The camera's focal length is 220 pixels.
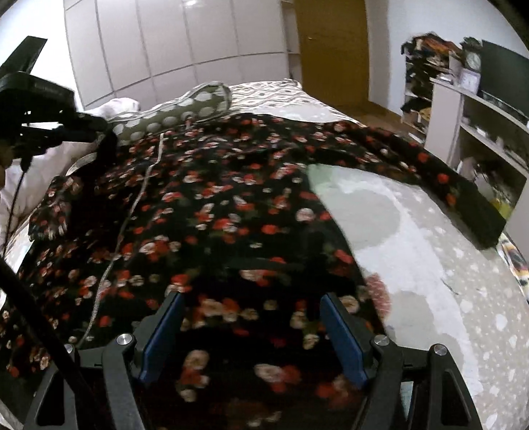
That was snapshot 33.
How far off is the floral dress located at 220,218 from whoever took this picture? Looks like 22.1 centimetres.
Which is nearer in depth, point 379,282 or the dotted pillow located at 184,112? Point 379,282 sits closer.
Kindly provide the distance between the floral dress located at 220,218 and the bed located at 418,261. Roughly 20.4 centimetres.
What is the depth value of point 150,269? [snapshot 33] 17.0 centimetres.
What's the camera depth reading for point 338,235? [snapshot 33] 16.5 centimetres.
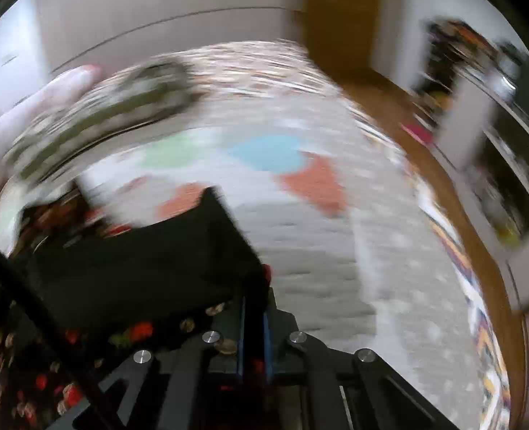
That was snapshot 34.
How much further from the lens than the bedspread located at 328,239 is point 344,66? Approximately 188.0 centimetres.
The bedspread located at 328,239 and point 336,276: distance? Roughly 3.6 centimetres in a straight line.
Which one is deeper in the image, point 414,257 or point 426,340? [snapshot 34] Point 414,257, by depth.
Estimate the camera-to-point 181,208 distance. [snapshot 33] 23.5 centimetres from the camera.
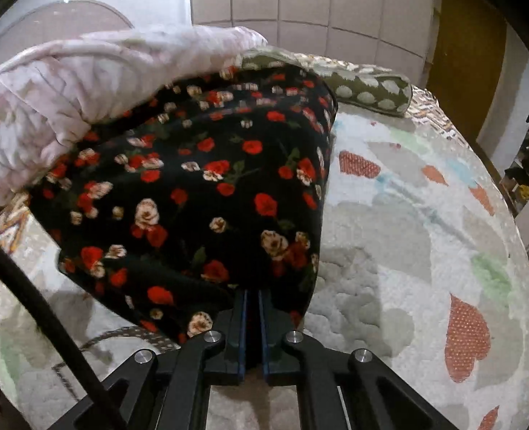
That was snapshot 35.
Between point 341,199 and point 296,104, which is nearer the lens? It looks like point 296,104 is nearer.
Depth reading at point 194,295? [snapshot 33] I'd say 15.8 centimetres.
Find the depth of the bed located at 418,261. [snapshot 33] The camera is 17.5 centimetres from the bed located at 418,261.
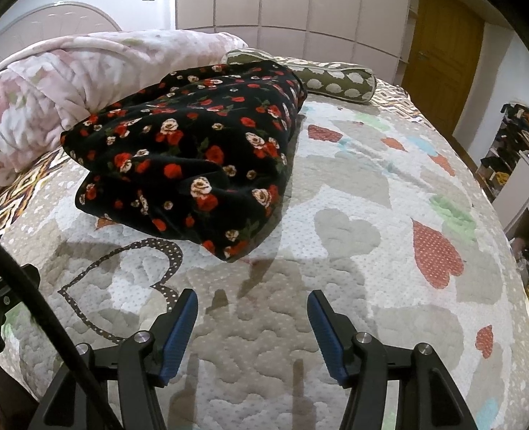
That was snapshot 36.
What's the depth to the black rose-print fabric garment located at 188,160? Looks like 14.9 centimetres.
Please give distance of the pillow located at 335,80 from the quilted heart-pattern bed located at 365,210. Roughly 43.5 centimetres in a straight line.
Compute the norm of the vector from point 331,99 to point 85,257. Best guess: 60.5 centimetres.
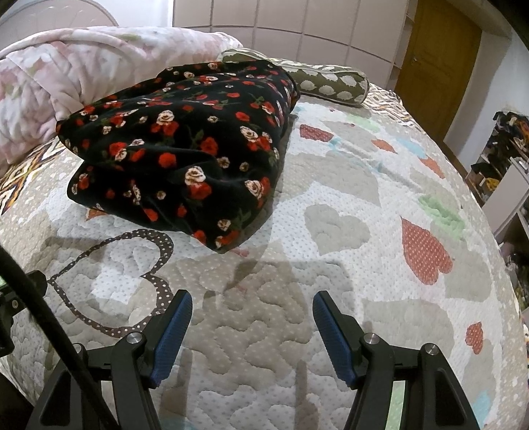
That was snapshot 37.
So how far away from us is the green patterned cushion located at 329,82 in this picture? Close to 49.3 centimetres.
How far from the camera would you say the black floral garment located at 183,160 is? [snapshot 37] I'd say 14.7 centimetres.
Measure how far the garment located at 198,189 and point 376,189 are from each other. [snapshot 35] About 22.0 centimetres, straight-line.
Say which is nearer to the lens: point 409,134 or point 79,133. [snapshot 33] Going with point 79,133.
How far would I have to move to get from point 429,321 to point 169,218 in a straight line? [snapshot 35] Close to 21.5 centimetres.
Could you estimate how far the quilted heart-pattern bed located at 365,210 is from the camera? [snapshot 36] Estimated at 22.5 centimetres.
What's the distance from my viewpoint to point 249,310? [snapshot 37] Close to 14.1 centimetres.
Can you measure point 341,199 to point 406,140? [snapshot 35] Around 27.3 centimetres.
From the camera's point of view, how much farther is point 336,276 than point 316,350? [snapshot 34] It's 9.9 centimetres farther away.
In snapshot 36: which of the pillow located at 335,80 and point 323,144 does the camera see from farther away Looks like the pillow located at 335,80.
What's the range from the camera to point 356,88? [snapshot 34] 184.4 centimetres, roughly.
